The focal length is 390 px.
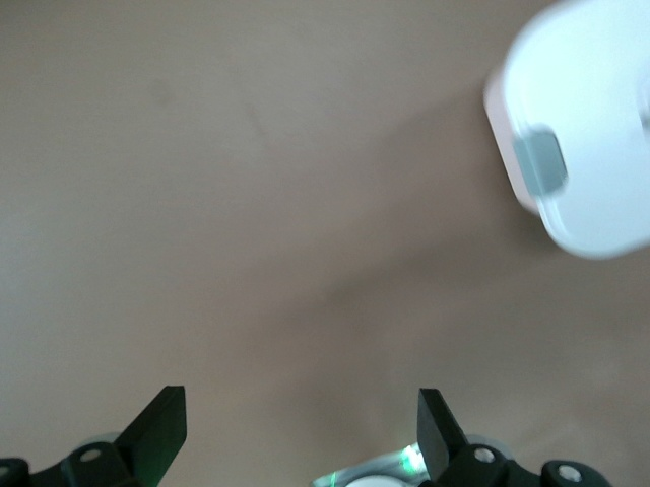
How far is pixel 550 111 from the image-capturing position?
0.331m

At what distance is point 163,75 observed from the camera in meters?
0.444

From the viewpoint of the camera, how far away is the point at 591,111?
1.084 feet

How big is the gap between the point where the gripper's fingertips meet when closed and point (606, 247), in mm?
341

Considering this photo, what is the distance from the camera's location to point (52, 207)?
0.497 m

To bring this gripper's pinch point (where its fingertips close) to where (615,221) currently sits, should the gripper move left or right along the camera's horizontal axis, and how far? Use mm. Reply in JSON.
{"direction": "right", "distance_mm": 273}

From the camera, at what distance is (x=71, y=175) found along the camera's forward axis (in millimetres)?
483

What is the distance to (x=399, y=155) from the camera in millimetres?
464

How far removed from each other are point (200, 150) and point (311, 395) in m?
0.376

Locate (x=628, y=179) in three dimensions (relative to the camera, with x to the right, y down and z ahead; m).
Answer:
(0.266, -0.061, 0.346)

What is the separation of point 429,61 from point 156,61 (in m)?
0.304

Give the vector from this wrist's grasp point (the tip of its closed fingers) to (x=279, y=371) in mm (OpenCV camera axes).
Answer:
(-60, 118, 407)

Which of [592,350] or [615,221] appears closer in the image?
[615,221]

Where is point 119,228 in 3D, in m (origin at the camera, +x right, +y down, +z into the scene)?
(-0.269, -0.025, 0.504)

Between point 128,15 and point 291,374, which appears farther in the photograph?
point 291,374

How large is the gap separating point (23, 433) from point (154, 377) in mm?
245

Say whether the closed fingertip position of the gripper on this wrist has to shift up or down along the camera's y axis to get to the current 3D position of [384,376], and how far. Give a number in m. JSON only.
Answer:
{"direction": "down", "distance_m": 0.125}

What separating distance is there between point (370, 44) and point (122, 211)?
1.184 ft

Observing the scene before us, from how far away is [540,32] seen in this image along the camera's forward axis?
1.034ft

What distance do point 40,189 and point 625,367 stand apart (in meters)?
0.819

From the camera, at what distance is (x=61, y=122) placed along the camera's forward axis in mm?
463

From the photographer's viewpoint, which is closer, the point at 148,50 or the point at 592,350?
the point at 148,50

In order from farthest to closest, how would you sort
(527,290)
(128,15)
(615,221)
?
(527,290) > (128,15) > (615,221)

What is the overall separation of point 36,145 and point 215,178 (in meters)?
0.221

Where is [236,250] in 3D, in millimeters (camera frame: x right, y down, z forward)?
(-119, 3, 510)

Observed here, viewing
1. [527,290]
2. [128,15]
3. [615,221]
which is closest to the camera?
[615,221]

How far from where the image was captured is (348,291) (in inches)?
20.81
